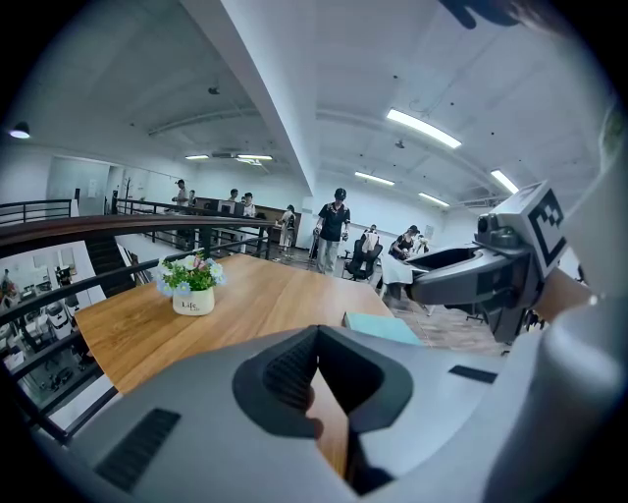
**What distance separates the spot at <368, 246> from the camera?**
About 237.4 cm

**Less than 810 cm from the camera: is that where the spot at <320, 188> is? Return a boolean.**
True

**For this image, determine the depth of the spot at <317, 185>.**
About 488.4 cm

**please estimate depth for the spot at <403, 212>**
About 478.7 cm

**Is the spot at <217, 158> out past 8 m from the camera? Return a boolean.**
False

